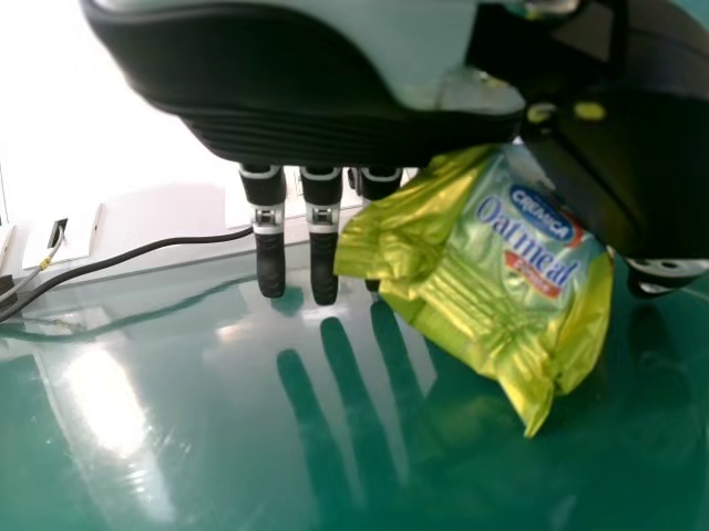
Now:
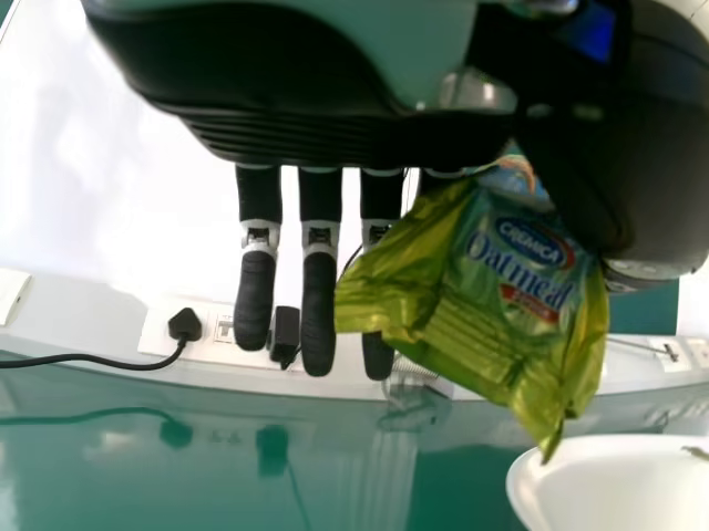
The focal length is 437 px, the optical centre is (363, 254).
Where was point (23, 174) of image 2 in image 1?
[62, 115]
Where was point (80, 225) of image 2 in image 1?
[132, 138]
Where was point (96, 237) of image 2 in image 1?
[152, 143]
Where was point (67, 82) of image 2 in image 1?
[73, 16]
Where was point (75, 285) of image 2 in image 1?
[146, 195]
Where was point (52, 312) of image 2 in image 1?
[131, 226]
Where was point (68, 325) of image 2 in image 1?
[150, 233]
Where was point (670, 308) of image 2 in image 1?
out of view
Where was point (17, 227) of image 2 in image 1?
[73, 165]
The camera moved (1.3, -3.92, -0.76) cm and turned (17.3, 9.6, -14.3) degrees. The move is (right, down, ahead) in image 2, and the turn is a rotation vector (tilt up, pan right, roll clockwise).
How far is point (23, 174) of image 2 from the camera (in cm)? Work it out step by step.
In image 1: (62, 115)
Lens distortion: too large to triangulate
Estimated depth ≈ 43.9 cm
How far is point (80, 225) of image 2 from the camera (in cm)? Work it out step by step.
In image 1: (132, 138)
Lens distortion: too large to triangulate
Estimated depth ≈ 45.2 cm
